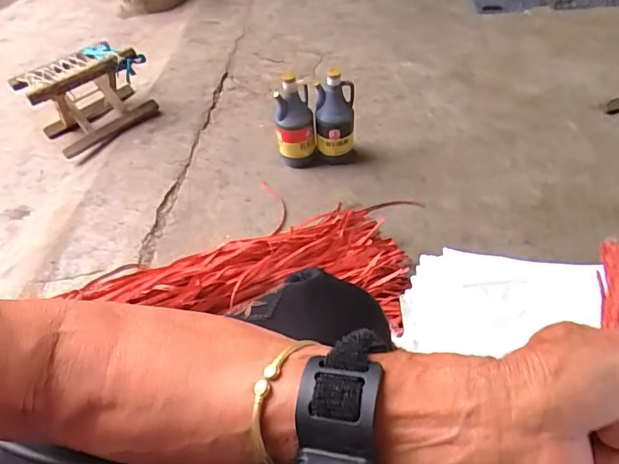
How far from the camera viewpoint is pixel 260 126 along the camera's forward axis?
122.0cm

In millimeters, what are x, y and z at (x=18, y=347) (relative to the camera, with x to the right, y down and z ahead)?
(-133, 53, 219)

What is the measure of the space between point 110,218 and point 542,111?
1071 mm

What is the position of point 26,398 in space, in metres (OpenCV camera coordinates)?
(-0.128, 0.075, 0.217)

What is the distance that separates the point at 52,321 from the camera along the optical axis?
236 mm

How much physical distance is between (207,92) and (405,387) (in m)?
1.314

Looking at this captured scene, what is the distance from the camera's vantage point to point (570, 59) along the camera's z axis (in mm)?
1490

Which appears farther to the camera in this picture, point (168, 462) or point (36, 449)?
point (36, 449)

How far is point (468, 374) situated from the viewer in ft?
0.646

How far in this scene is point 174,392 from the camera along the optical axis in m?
0.216

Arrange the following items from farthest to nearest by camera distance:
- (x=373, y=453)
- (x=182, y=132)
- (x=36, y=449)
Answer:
(x=182, y=132)
(x=36, y=449)
(x=373, y=453)

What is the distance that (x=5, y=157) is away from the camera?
1.367 metres

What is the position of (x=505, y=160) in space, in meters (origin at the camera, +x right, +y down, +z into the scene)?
(0.442, -0.163, 1.083)

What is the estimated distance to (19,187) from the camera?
120.8 cm

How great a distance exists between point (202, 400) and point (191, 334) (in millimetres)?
37

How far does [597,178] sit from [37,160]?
1.419 meters

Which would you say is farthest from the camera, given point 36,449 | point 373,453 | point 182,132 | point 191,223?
point 182,132

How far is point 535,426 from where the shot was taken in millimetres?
184

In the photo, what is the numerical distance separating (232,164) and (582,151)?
826 mm

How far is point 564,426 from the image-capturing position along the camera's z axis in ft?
0.607

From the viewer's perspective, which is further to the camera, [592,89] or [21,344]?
[592,89]

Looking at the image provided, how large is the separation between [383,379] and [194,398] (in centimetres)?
8.5

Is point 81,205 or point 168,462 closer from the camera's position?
point 168,462
